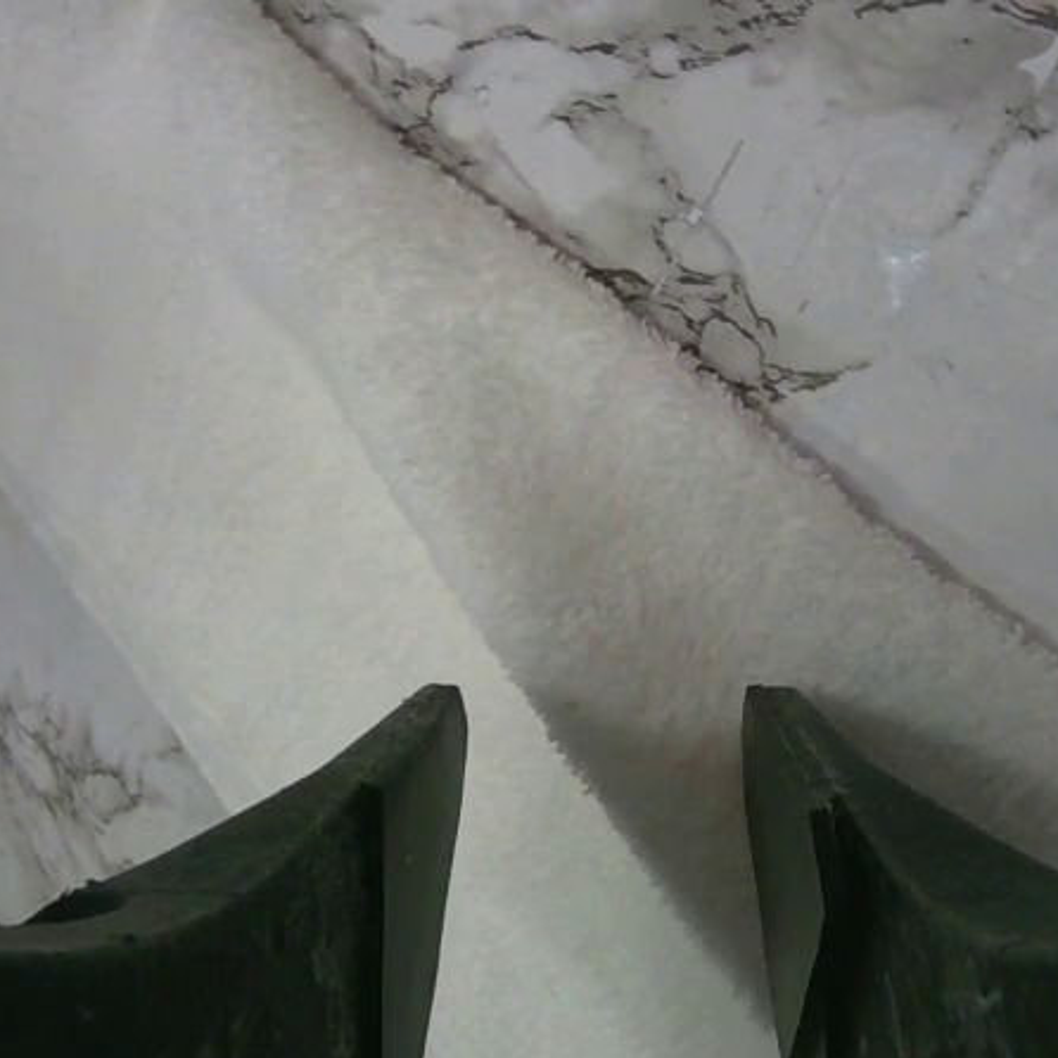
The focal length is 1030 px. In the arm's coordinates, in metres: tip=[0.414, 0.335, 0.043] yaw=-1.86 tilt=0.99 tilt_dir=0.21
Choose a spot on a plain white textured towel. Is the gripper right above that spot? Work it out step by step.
Plain white textured towel: at (48, 224)
Where the gripper would land: (682, 684)
Offset right in the image ≈ -0.183 m
Offset up in the image ≈ 0.102 m
Image right, in the arm's axes = (cos(yaw), sin(yaw)) = (cos(-1.86), sin(-1.86)) = (-0.285, -0.958)
Image up, in the arm's axes = (-sin(yaw), cos(yaw)) = (0.958, -0.285)
Move = offset right × image right + offset up × image up = -0.183 × (-0.285, -0.958) + 0.102 × (0.958, -0.285) = (0.150, 0.146) m
Target = tip + move = (0.414, 0.335) + (0.150, 0.146) = (0.564, 0.481) m
Length of the move = √(0.150² + 0.146²) = 0.209 m
Lined up (within 0.02 m)? 0.209 ≥ 0.02, so no
